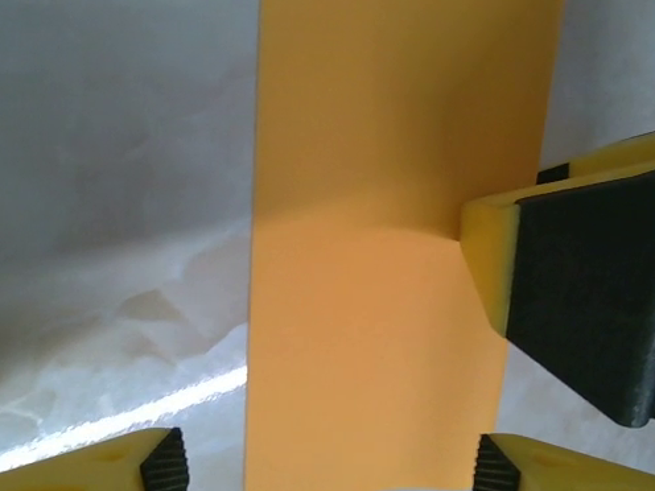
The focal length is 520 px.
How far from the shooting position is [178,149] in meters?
0.12

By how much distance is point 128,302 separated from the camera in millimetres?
118

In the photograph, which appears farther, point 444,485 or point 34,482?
point 444,485

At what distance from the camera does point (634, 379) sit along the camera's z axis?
0.363 ft

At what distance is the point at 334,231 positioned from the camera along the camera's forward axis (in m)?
0.15

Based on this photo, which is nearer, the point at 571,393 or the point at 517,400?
the point at 517,400

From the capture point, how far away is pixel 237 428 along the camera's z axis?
14.0 centimetres

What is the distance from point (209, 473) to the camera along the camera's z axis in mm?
138

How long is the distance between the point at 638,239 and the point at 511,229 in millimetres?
28

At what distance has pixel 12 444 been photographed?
4.31 inches

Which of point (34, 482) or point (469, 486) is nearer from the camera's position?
point (34, 482)

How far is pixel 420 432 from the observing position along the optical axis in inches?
7.20

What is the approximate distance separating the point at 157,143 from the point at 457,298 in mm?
112

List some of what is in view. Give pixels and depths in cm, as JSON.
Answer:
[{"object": "paper", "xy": [375, 276], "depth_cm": 15.7}]

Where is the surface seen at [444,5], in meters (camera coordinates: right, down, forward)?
(0.034, -0.069, 0.152)

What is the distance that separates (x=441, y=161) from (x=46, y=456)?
5.21 inches

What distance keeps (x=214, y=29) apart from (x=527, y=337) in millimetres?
104

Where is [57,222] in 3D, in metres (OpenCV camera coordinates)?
(-0.056, -0.005, 0.107)
